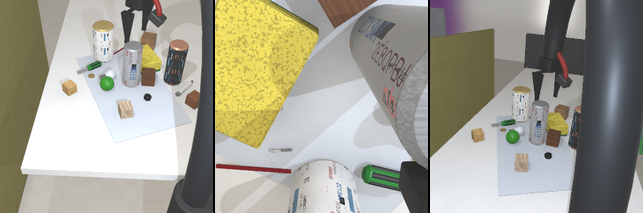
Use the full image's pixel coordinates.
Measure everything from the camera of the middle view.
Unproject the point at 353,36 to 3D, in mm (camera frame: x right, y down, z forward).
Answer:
(23, -51, 170)

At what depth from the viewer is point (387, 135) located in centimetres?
22.6

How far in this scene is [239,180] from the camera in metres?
0.25

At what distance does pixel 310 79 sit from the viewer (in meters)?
0.20

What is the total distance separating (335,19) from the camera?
14.6cm

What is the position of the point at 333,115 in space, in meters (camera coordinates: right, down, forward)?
(0.011, 0.008, 0.217)

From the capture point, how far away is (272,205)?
26.5cm

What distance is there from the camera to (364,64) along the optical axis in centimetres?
12.4

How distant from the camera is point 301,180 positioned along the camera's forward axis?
0.22 m

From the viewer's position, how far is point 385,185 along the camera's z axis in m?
0.23
